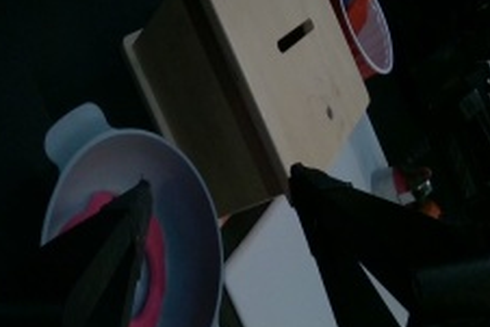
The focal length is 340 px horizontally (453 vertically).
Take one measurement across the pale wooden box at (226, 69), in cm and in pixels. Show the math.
Real size ≈ 19.4 cm
Edges: (148, 103), (337, 22)
Size in the image = √((337 − 148)² + (103 − 22)²) = 206 px
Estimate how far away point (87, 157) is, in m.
0.22
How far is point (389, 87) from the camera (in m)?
0.65
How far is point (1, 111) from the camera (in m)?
0.26
